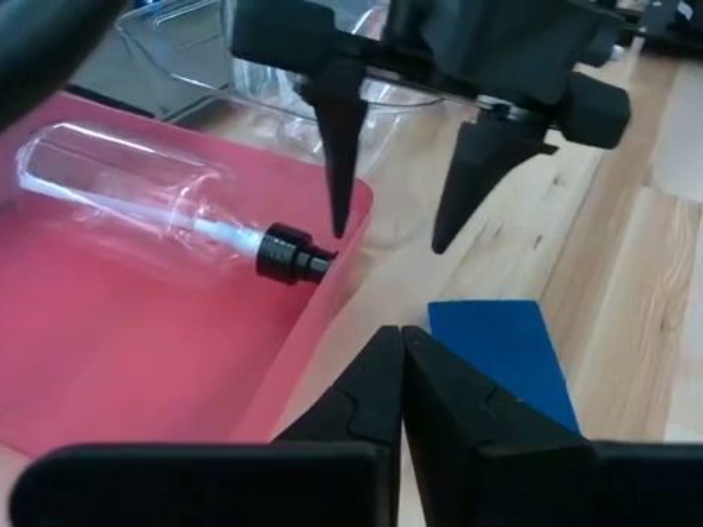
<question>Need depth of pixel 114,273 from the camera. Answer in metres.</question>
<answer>0.302 metres.</answer>
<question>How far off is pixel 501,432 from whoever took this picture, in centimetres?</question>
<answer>6.0 centimetres.</answer>
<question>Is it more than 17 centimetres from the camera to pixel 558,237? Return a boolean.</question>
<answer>True</answer>
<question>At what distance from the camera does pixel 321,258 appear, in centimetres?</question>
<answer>23.8 centimetres.</answer>
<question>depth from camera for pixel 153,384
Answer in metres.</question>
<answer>0.245 metres.</answer>
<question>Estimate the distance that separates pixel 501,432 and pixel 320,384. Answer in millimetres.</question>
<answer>193 millimetres.</answer>
